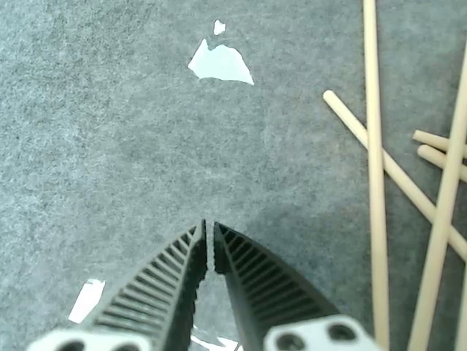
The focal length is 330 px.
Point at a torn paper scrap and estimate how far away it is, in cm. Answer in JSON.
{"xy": [222, 62], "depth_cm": 16.2}
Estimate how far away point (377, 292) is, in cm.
12.8
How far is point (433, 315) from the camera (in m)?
0.126
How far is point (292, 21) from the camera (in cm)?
15.8
